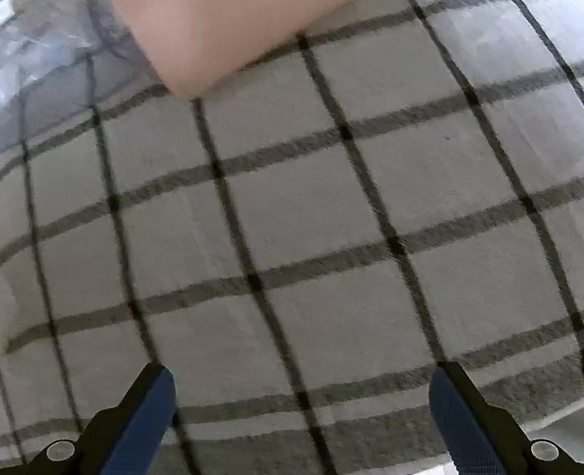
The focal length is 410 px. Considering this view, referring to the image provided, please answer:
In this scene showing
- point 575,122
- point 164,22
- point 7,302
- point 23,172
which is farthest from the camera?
point 23,172

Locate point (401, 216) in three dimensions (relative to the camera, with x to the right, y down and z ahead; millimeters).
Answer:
(44, -9, 158)

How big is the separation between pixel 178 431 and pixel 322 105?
15.9 cm

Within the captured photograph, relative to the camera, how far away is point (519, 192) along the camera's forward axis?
15.0 cm

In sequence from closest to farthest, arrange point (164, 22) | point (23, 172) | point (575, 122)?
point (164, 22) < point (575, 122) < point (23, 172)

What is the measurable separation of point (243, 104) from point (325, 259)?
0.266 ft

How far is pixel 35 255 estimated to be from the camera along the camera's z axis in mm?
193

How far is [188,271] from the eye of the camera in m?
0.172

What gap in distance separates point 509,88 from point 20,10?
23.2cm

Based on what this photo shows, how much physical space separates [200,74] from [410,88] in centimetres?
8.9

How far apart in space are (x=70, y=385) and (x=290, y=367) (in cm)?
11.9

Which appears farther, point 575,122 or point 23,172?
point 23,172

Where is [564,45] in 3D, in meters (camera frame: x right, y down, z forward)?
(0.136, -0.099, 0.154)

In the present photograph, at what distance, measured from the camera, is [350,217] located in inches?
6.39

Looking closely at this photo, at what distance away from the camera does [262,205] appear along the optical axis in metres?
0.170

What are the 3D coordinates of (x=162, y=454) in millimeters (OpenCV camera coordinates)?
(-61, 99, 162)

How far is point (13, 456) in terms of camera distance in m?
0.180

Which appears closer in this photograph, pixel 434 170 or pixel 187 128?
pixel 434 170

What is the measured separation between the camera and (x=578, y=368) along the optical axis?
0.437 feet

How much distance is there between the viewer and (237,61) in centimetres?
15.6

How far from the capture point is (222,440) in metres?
0.158

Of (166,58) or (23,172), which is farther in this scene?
(23,172)

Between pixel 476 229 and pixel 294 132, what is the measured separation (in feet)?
0.285
